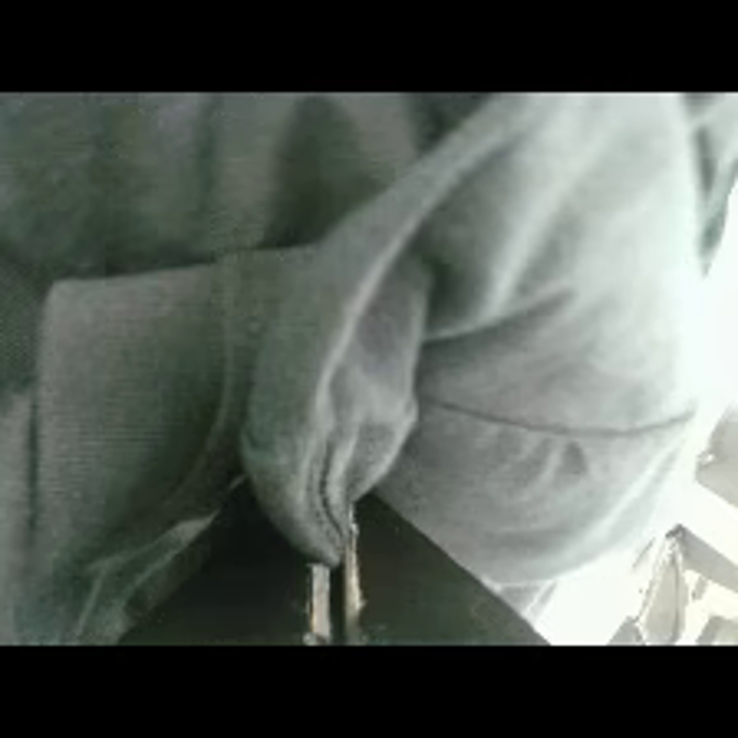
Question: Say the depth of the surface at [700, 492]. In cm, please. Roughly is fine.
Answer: Around 63 cm.

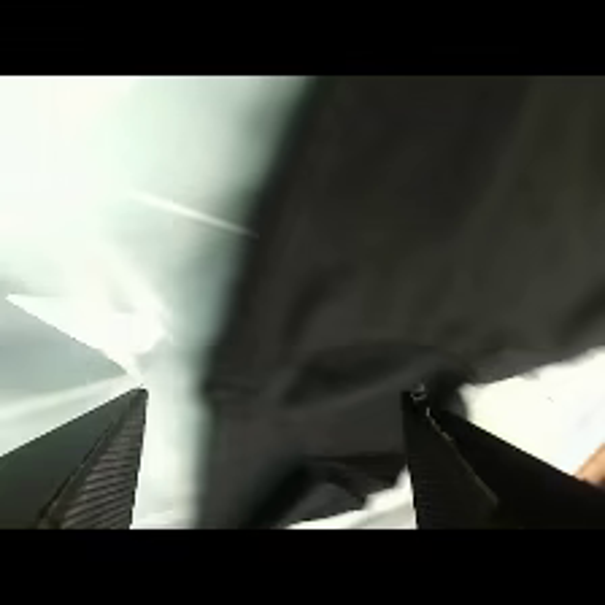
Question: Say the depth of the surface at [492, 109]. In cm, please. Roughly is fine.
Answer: Around 21 cm.

